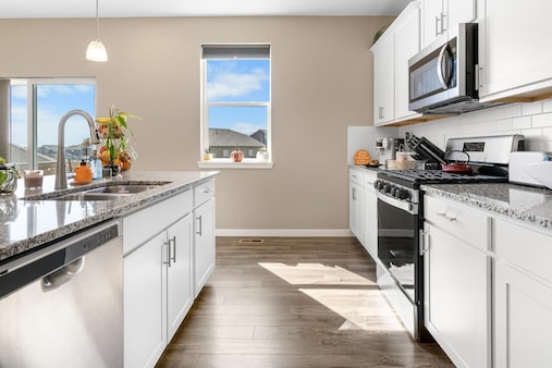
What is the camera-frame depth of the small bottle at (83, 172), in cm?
190.0
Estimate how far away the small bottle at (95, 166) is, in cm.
208.0
